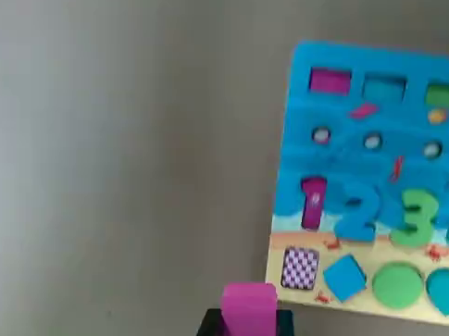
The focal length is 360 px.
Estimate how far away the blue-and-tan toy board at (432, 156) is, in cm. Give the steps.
Physical size ≈ 17.4 cm
Edge pixels: (413, 318), (444, 56)
Apparent size = sqrt((444 - 413)^2 + (318 - 56)^2) = 264 px
Depth = focal length * physical size / apparent size = 360 * 17.4 / 264 = 23.7 cm
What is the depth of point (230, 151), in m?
0.237
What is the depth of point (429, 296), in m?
0.249
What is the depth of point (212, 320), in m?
0.137
